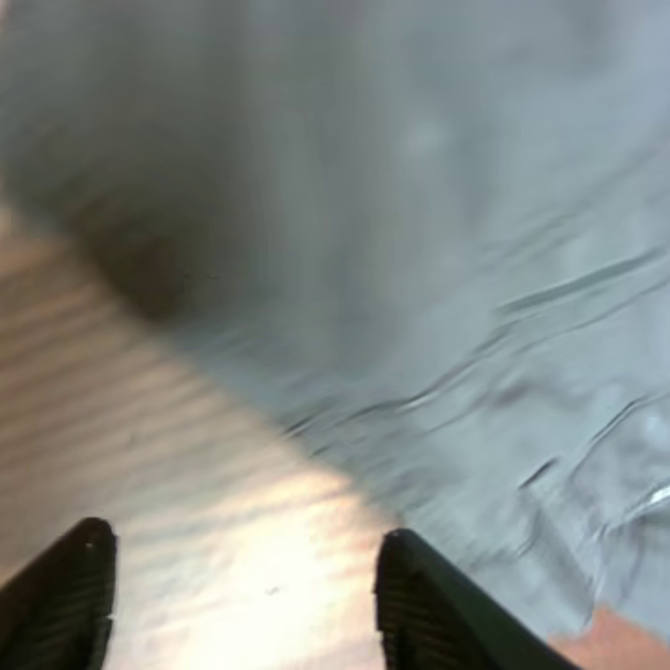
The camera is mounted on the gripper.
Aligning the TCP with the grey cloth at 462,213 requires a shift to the right.
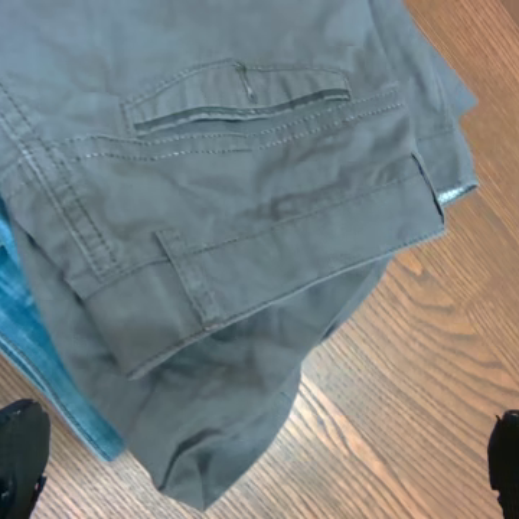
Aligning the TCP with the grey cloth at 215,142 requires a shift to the left.
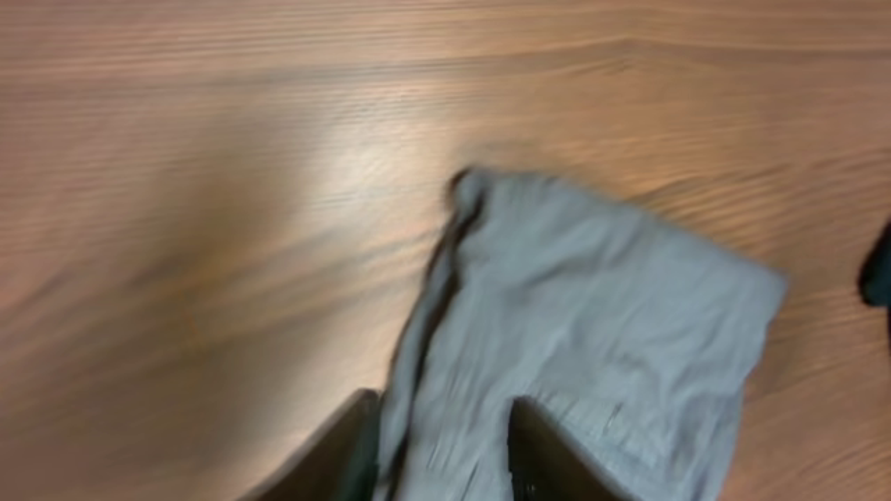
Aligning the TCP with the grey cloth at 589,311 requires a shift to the right.
